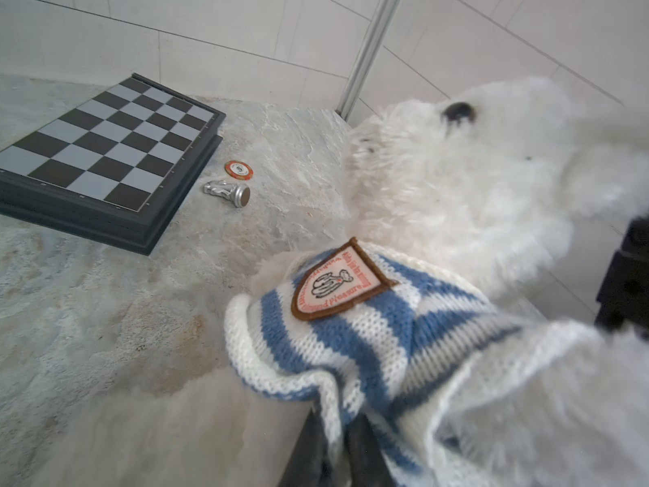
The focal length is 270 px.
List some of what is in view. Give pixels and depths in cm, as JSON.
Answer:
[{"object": "blue-and-white striped knitted shirt", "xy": [379, 337], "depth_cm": 7.7}, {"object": "crest badge", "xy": [338, 280], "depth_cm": 9.6}]

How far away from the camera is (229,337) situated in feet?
0.313

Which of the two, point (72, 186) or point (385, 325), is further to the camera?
point (72, 186)

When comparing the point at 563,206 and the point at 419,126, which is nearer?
the point at 563,206

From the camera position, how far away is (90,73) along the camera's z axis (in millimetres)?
429

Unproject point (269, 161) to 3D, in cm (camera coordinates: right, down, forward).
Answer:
(-9.3, -12.7, 47.0)

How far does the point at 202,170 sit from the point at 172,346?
23.7cm

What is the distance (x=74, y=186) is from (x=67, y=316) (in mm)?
108

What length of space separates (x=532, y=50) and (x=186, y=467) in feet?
2.444

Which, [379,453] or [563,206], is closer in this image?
[379,453]

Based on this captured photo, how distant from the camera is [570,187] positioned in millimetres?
106

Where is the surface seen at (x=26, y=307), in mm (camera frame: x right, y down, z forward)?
(-224, 45, 211)

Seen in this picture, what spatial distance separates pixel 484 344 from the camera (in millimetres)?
67

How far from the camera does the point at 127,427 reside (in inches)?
7.33

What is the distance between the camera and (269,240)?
35.4 cm

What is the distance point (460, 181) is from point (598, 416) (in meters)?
0.087

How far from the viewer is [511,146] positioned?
11.2cm

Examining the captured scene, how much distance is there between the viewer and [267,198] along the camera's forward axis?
16.06 inches
